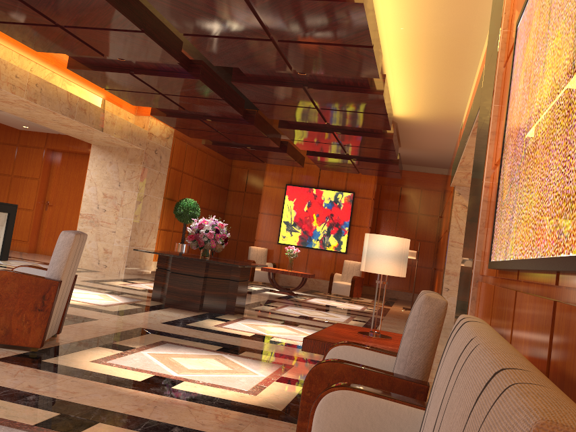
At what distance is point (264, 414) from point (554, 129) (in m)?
2.69

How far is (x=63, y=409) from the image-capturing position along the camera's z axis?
11.3ft

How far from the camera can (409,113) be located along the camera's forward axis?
1228 cm

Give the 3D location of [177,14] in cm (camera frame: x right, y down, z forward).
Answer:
(-113, -207, 609)

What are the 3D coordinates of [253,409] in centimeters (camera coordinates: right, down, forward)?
(-23, 127, 399)

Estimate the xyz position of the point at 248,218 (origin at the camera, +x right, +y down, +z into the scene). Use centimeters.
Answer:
(-130, 7, 1966)

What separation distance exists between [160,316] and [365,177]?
10228 millimetres

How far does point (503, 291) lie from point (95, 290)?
24.4 ft

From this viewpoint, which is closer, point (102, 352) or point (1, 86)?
point (102, 352)

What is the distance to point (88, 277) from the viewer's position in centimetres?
1126

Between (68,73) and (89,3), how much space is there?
4882mm

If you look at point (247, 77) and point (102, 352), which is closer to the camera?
point (102, 352)

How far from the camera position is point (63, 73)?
1048 cm

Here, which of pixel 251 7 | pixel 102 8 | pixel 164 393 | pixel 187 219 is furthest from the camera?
pixel 187 219

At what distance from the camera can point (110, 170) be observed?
43.4 ft

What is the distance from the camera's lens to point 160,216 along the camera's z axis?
1511 cm

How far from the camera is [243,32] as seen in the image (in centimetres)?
634

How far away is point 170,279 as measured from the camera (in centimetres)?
857

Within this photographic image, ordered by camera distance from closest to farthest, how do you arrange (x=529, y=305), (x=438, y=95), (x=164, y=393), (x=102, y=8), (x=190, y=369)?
(x=529, y=305) < (x=164, y=393) < (x=190, y=369) < (x=102, y=8) < (x=438, y=95)

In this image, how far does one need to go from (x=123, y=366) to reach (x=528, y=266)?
3447mm

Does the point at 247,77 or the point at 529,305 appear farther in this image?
the point at 247,77

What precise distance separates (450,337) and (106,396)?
8.33ft

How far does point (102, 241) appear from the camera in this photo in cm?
1314
